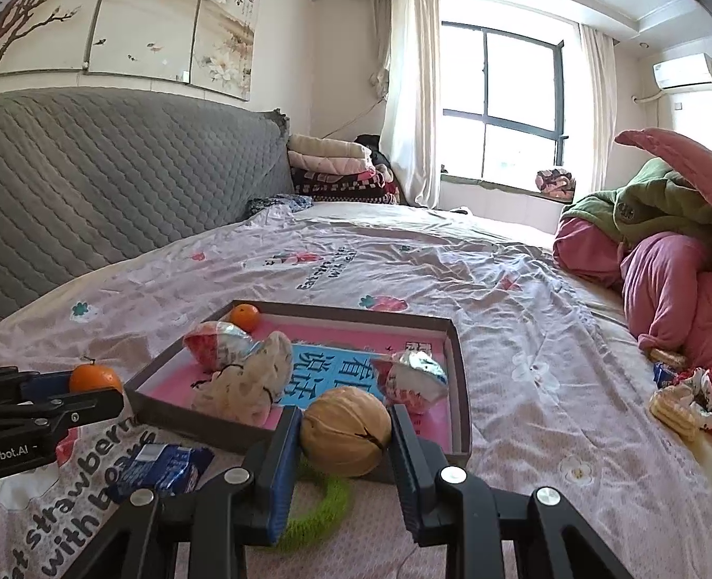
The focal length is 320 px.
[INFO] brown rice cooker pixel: Can't see any brown rice cooker
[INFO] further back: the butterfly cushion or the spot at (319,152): Not found
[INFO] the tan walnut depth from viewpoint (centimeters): 9
